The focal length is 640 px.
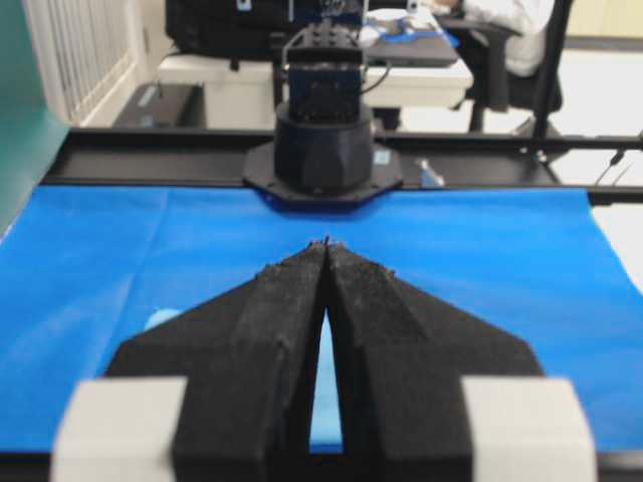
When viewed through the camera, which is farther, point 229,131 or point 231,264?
point 229,131

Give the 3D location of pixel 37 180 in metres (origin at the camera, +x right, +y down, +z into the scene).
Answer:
(-0.350, -0.073, 0.820)

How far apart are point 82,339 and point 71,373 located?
4.2cm

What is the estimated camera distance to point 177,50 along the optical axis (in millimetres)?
1594

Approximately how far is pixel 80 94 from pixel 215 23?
34.4 cm

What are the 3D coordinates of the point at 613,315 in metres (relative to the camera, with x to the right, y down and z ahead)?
(0.285, 0.074, 0.598)

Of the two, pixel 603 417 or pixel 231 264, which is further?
pixel 231 264

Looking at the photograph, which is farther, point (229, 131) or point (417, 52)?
point (417, 52)

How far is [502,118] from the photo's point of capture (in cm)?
214.9

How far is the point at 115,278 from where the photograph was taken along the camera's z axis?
65.0 cm

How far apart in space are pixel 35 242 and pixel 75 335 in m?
0.181

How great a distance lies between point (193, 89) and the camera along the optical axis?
5.250 feet

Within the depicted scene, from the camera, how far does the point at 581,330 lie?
1.909 ft

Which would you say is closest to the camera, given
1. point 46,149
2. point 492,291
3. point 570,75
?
point 492,291

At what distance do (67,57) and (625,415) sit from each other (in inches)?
47.88

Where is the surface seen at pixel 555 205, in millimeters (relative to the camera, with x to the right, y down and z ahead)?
(294, -38, 765)

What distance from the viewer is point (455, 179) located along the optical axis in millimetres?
859

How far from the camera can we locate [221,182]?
2.702 ft

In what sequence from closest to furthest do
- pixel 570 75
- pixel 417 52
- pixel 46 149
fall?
pixel 46 149 → pixel 417 52 → pixel 570 75

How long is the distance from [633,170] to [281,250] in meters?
0.590

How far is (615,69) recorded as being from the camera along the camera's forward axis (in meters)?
3.192

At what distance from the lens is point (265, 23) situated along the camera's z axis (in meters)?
1.437

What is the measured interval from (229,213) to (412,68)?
29.03 inches
